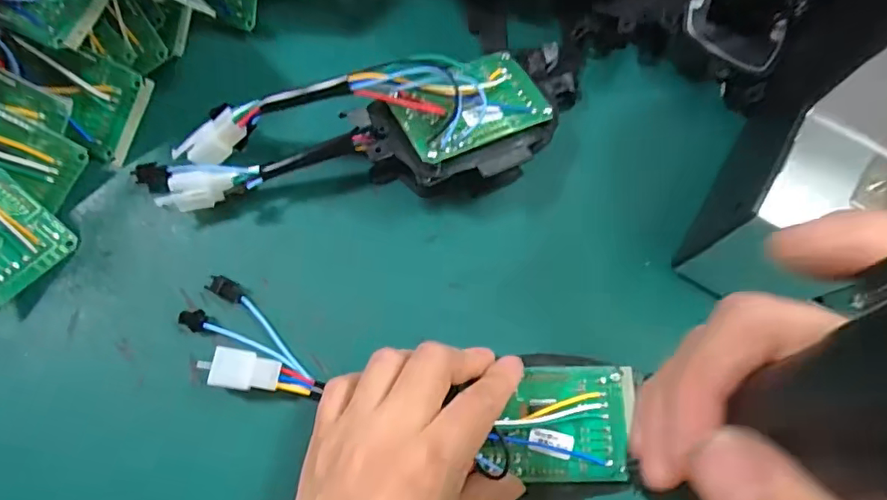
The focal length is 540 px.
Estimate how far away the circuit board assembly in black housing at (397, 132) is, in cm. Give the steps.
Opposite edges: (137, 166), (552, 138)
True size ≈ 20.8 cm
Apparent size = √((552 − 137)² + (166 − 138)²) = 416 px
Distance = focal length × true size / apparent size = 540 × 20.8 / 416 = 27.0 cm
